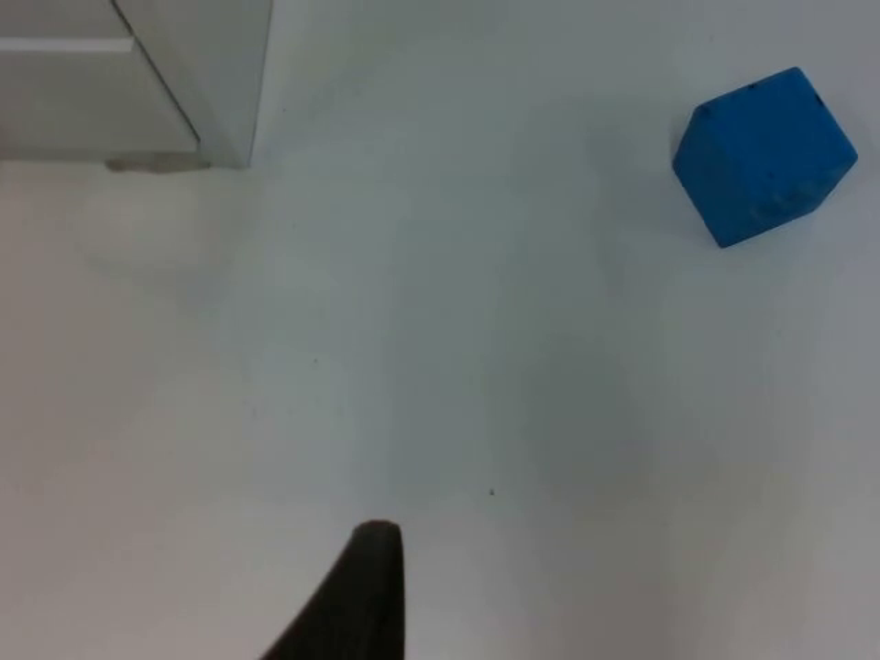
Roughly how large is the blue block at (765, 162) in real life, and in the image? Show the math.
Real size ≈ 6.6 cm
Opposite edges: (731, 92), (794, 219)
Apparent size = √((794 − 731)² + (219 − 92)²) = 142 px
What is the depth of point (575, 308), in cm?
38.7
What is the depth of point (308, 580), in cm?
35.6
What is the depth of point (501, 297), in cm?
39.1
